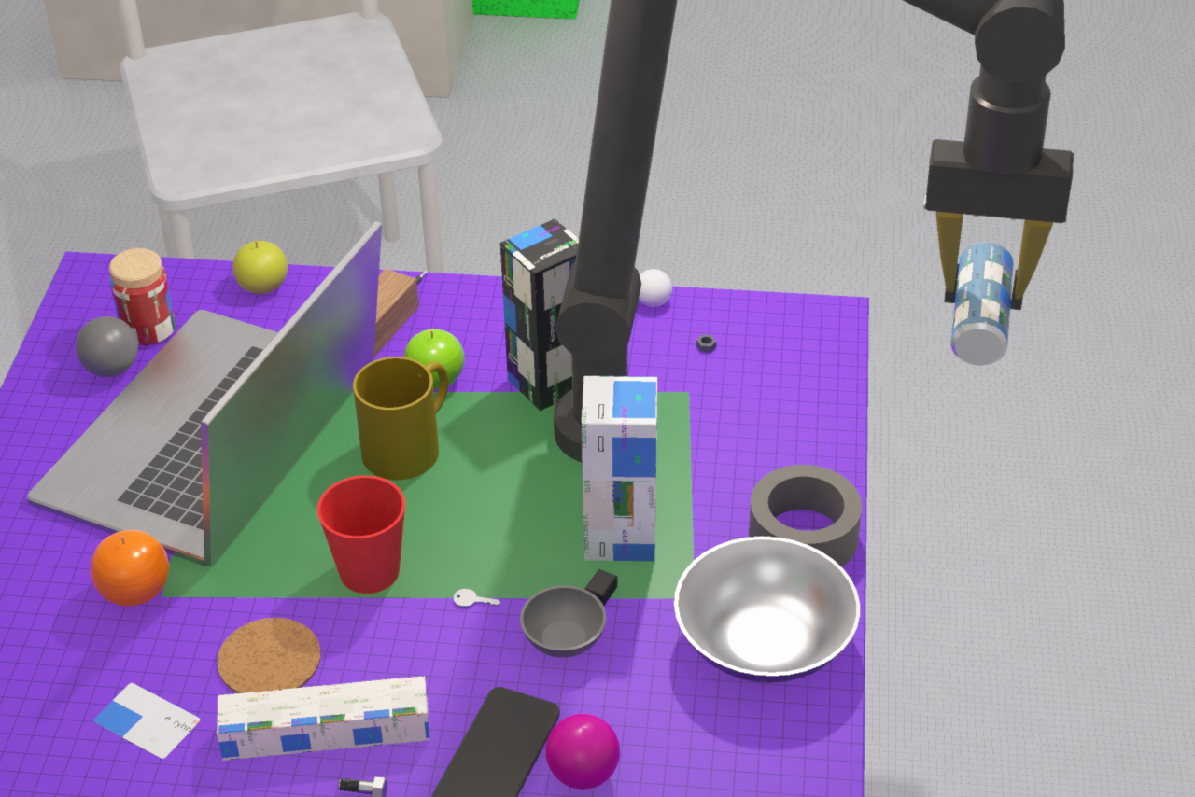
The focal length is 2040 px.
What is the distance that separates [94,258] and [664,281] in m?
0.677

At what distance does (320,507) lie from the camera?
197.5 cm

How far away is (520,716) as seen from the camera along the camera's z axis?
1.890 metres

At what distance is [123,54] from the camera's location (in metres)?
3.979

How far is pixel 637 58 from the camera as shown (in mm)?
1820

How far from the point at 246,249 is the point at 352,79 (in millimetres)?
927

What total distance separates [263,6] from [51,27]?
0.432 metres

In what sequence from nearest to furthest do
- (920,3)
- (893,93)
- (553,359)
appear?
(920,3)
(553,359)
(893,93)

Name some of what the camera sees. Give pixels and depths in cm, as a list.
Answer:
- ball [106,346]: 221.2 cm
- bowl [766,608]: 199.0 cm

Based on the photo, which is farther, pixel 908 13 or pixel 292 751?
pixel 908 13

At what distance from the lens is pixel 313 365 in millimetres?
2086

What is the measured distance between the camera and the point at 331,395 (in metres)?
2.173

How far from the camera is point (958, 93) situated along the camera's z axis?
3.963m

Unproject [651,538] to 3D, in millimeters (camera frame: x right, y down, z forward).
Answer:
(53, 138, 2019)

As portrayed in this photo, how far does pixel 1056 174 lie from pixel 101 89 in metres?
2.602

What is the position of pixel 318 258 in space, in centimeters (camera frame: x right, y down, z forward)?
(-49.2, -24.8, 360.8)

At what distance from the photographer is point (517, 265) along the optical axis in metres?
2.104

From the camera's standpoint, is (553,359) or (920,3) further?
(553,359)
